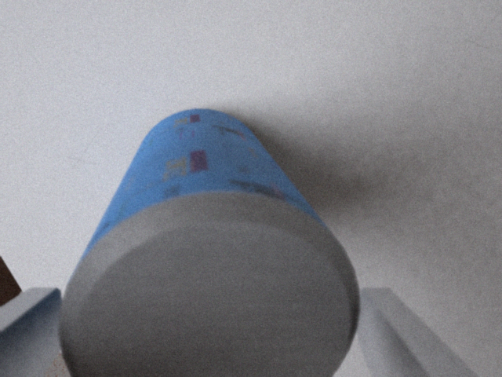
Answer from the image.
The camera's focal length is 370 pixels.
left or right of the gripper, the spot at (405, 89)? Right
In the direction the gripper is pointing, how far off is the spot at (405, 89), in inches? 4.4 inches
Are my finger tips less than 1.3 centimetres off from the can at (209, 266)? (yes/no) No
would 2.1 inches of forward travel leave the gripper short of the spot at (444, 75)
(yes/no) Yes
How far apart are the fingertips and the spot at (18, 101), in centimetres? 13.7 centimetres
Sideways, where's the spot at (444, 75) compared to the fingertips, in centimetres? 11.3 centimetres right
